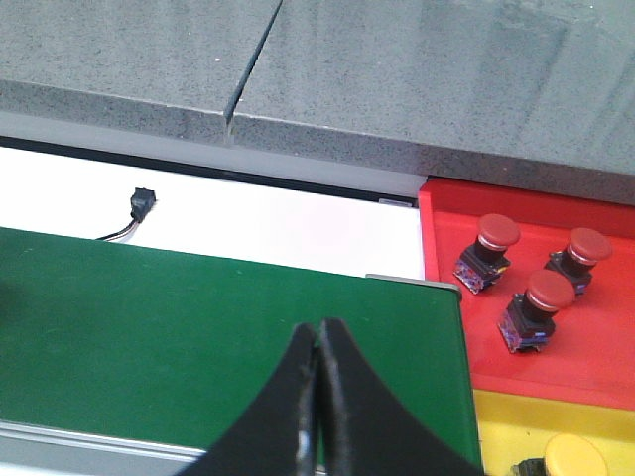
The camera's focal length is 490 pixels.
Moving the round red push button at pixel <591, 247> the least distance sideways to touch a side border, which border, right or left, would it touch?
right

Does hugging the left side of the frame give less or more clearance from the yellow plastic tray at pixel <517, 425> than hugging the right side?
more

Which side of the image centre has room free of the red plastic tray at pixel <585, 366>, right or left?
left

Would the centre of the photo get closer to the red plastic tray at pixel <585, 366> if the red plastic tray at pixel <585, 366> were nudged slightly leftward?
yes

